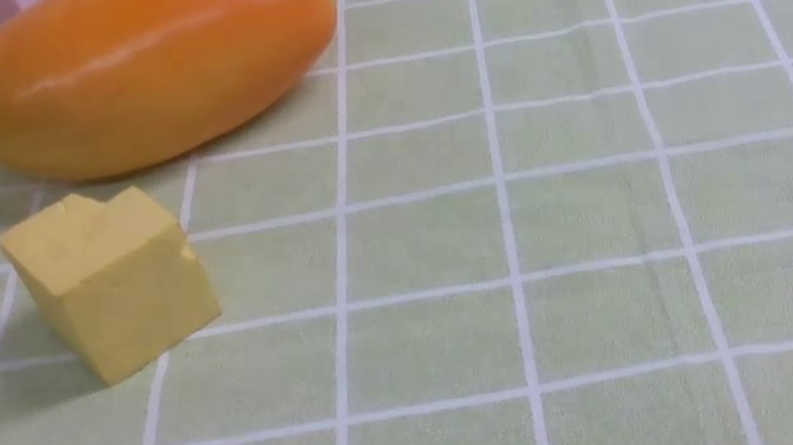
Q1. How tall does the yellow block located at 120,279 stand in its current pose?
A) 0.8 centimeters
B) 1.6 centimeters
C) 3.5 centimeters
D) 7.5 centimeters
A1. C) 3.5 centimeters

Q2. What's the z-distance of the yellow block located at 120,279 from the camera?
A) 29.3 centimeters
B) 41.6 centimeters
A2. A) 29.3 centimeters

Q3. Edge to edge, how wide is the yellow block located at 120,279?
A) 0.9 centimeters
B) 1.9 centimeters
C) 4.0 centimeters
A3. C) 4.0 centimeters

